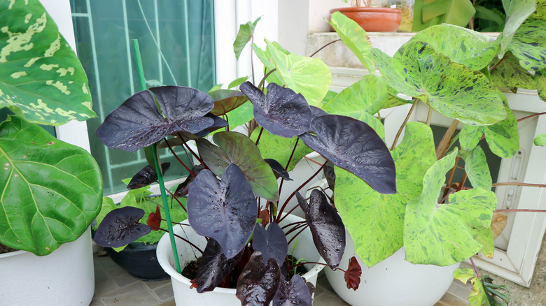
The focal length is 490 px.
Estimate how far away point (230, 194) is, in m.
0.798
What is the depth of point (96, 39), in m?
1.349
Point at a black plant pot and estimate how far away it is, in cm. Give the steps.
Pixel: (139, 261)
Endpoints: (106, 247), (169, 277)
Span in the image = √((169 − 106)² + (277 − 247)²) = 70 px
True span ≈ 18.5 cm
Depth = focal length × true span ÷ span in the image = 490 × 18.5 ÷ 70 = 129.5 cm
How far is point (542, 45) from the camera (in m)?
1.026
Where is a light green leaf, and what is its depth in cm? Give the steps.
Pixel: (380, 208)
Endpoints: (355, 249), (426, 126)
Span in the image = √((426 − 355)² + (249 − 126)²) = 142 px
True span ≈ 29.2 cm
Depth = focal length × true span ÷ span in the image = 490 × 29.2 ÷ 142 = 100.8 cm
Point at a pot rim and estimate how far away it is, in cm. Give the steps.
Pixel: (218, 290)
Endpoints: (157, 260), (325, 263)
Span in the image = √((325 − 157)² + (263 − 260)²) = 168 px
True span ≈ 34.3 cm
Depth = focal length × true span ÷ span in the image = 490 × 34.3 ÷ 168 = 100.0 cm
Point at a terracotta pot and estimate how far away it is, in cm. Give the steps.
Pixel: (373, 17)
Endpoints: (330, 10), (399, 22)
Span in the image = √((399 − 330)² + (22 − 10)²) = 70 px
True span ≈ 22.5 cm
Depth = focal length × true span ÷ span in the image = 490 × 22.5 ÷ 70 = 157.5 cm
